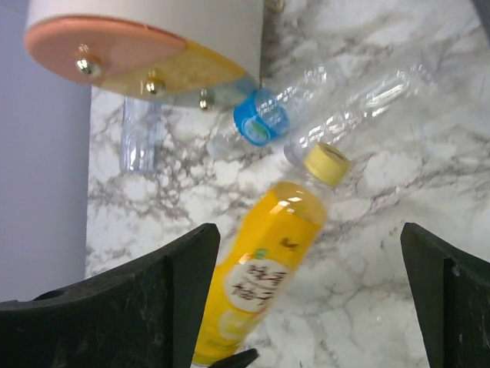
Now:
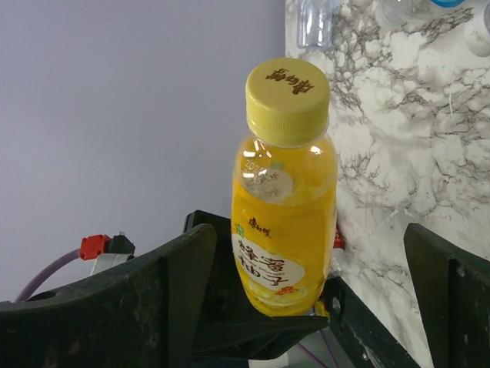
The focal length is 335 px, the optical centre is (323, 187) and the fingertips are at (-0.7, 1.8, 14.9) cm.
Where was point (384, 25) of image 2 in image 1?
[213, 153]
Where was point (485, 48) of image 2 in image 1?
[287, 169]
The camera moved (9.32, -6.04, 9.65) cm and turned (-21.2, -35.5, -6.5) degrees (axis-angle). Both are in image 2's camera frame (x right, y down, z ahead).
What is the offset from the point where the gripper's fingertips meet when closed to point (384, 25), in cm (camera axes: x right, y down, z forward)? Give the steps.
In image 1: (213, 153)
Lens distortion: small
With the camera's turn undone = (213, 153) rotated by (21.2, 35.5, 6.5) degrees = (443, 11)
Disparity in x = 443 - 384 = 59 px
Pixels from centre = 443 - 323 = 120 px
Depth = (focal length · move right - pixels from centre · move ahead) / disparity = (335 · 9.32 - 120 · 9.65) / 59 = (3122.2 - 1158) / 59 = 1964.2 / 59 = 33.3 cm
Right of the camera ≈ 6.1 cm
Down from the camera ≈ -16.2 cm
From the fingertips = (right, down, depth) - fingertips = (6.1, -16.2, 33.3) - (-0.7, 1.8, 14.9) = (6.8, -18.0, 18.4) cm
Is that point where the fingertips would close? no
